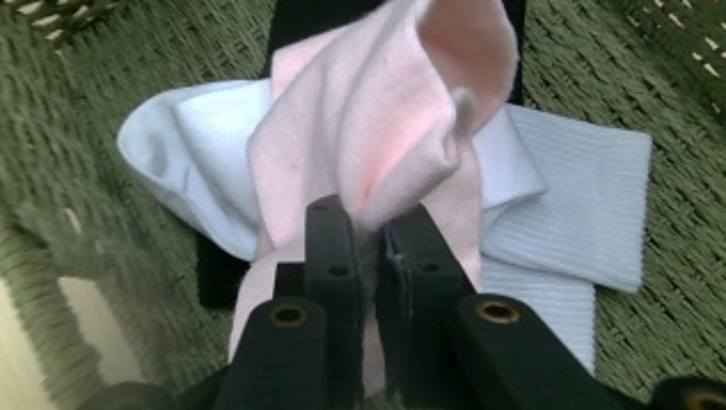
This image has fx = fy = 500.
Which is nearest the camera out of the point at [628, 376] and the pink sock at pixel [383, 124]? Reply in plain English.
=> Weighing the point at [628, 376] against the pink sock at pixel [383, 124] for camera distance, the nearer is the pink sock at pixel [383, 124].
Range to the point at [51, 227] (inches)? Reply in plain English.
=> The estimated depth of the point at [51, 227] from the camera is 5.6 inches.
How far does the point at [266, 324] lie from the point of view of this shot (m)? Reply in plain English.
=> The camera is separated from the point at [266, 324] by 0.068 metres.
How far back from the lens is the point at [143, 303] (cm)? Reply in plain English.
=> From the viewpoint of this photo, the point at [143, 303] is 17.5 centimetres away.
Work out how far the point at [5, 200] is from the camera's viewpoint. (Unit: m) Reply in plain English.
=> The camera sees the point at [5, 200] at a depth of 0.126 metres.
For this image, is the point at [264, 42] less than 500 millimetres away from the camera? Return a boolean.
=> true
